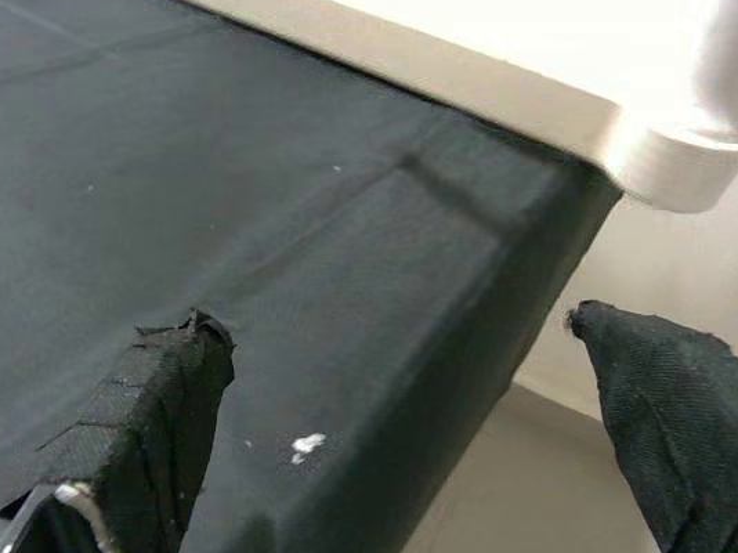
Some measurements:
- point [29, 494]/point [163, 43] closer to camera: point [29, 494]
- camera range to point [733, 400]: 2.8 in
- viewer distance to point [257, 526]: 5.9 in
- estimated depth of point [328, 548]: 6.3 in
- point [383, 97] vs point [733, 549] nearer camera: point [733, 549]
- point [29, 494] ↔ point [733, 400] distance: 3.2 in
